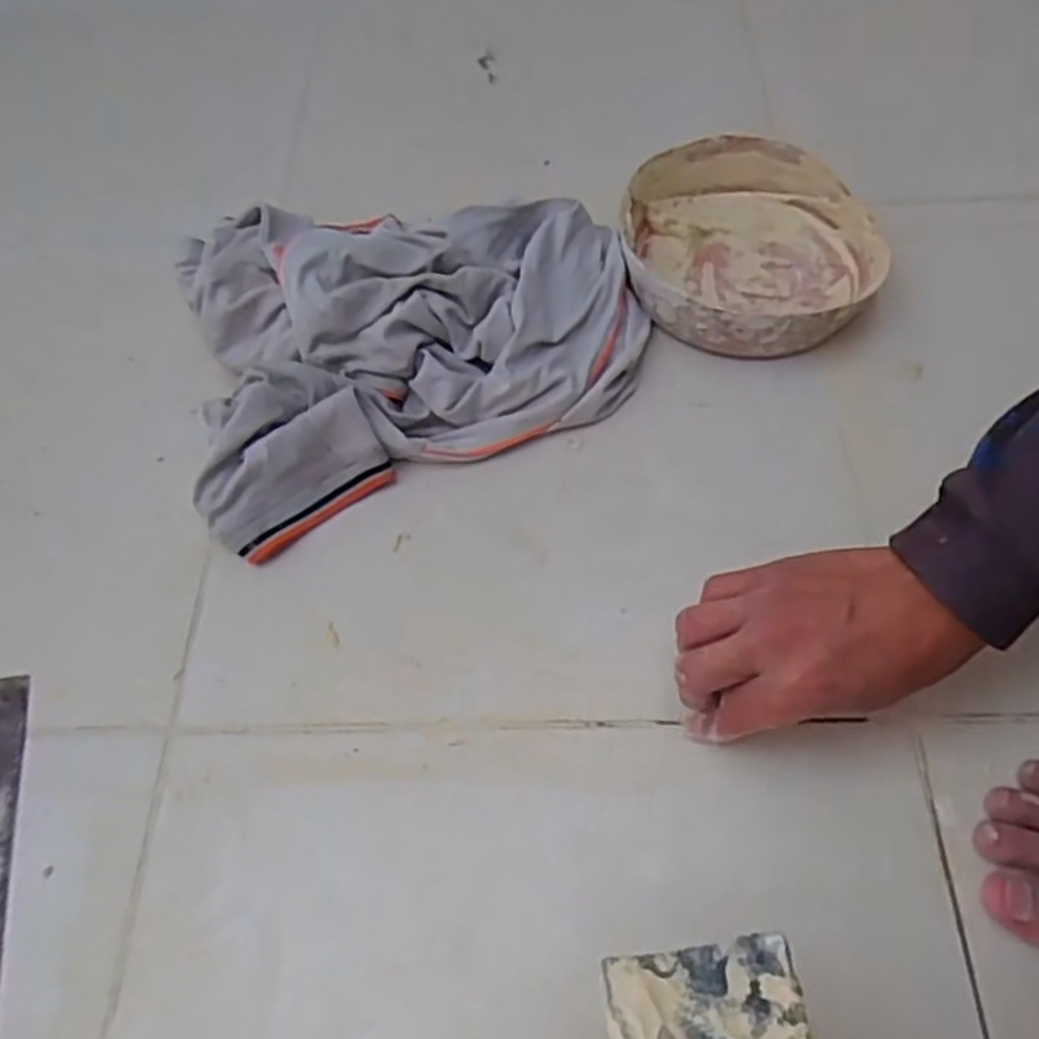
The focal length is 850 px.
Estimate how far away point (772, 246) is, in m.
0.581
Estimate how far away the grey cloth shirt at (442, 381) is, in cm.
56.4
